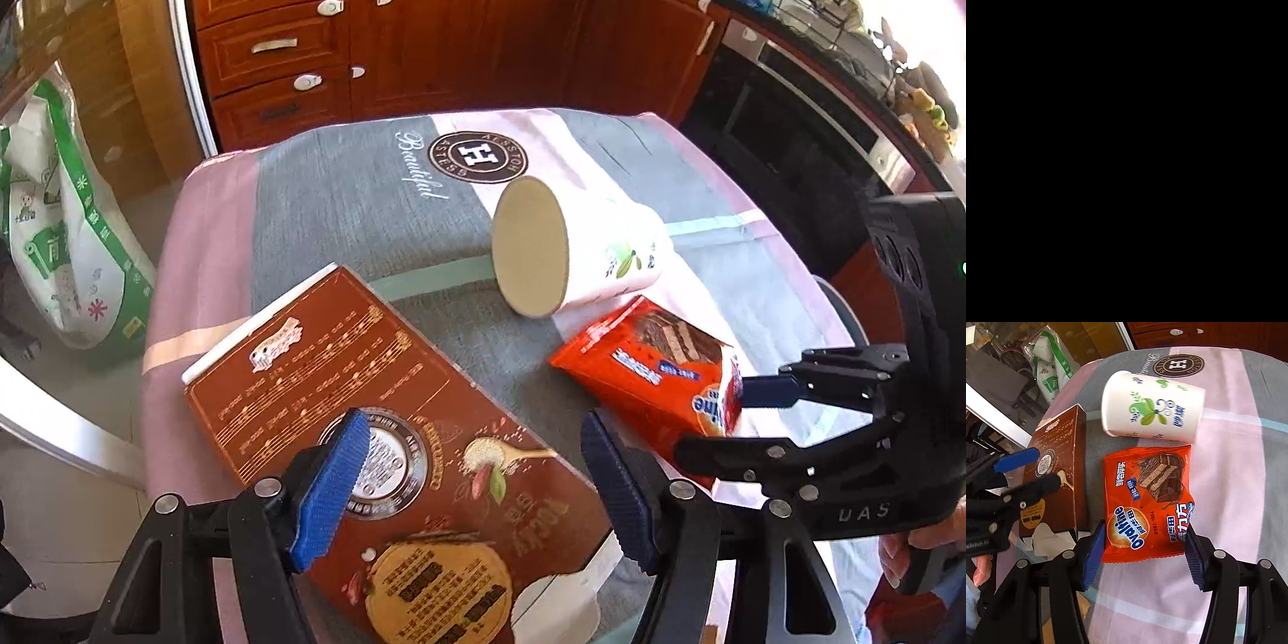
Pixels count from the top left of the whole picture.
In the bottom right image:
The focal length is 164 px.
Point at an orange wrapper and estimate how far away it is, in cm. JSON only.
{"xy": [1147, 502], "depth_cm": 10.8}
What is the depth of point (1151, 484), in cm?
11.6
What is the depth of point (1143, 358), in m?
0.239
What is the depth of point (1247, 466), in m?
0.130
